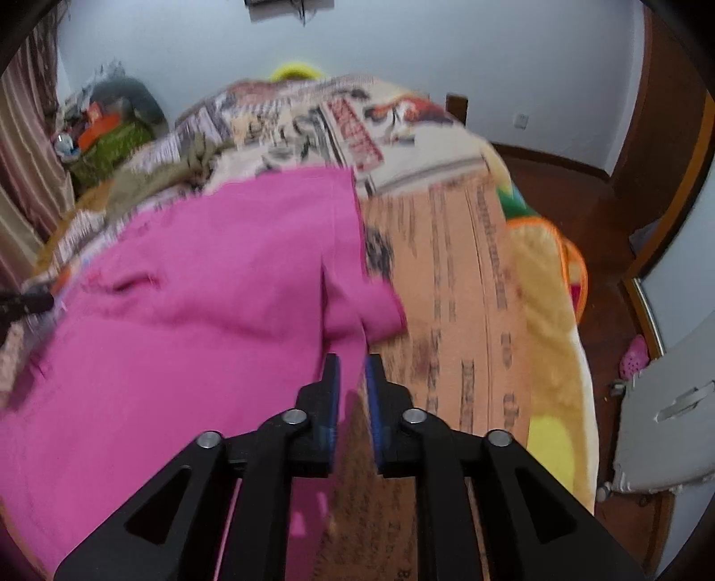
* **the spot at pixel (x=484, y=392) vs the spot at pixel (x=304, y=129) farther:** The spot at pixel (x=304, y=129).
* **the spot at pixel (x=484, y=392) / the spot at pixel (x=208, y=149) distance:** 47.4 centimeters.
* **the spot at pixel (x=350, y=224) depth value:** 24.6 centimeters.
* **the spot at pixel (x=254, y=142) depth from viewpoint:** 46.1 centimeters.
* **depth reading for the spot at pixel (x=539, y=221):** 22.1 centimeters.
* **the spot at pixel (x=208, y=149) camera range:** 35.3 centimeters.
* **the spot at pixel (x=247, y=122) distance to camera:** 48.1 centimeters.
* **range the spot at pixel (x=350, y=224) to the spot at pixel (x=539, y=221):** 19.1 centimeters.
